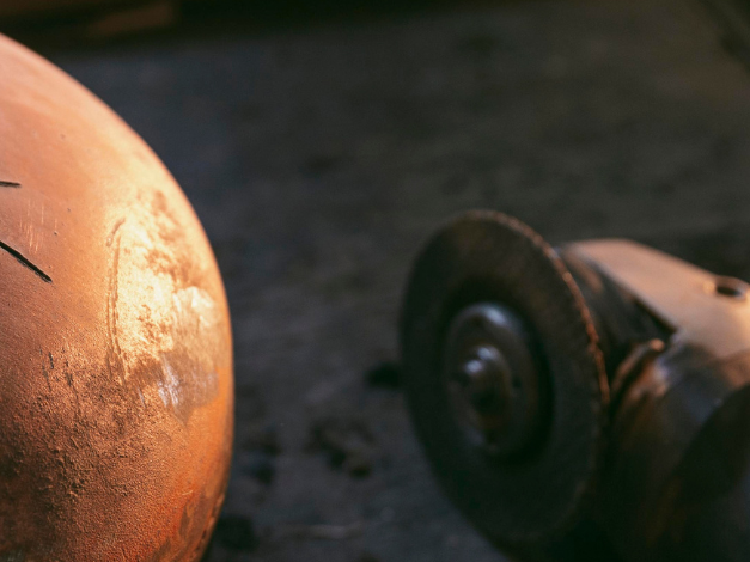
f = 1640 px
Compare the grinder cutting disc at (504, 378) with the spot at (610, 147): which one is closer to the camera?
Should be the grinder cutting disc at (504, 378).
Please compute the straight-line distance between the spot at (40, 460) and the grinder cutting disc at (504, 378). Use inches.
approx 7.2 in
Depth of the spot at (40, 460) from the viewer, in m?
It's roughly 0.364 m from the lens.
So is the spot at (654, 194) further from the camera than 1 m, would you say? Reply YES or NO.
NO
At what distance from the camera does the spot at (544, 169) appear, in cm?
Around 72.2 cm.
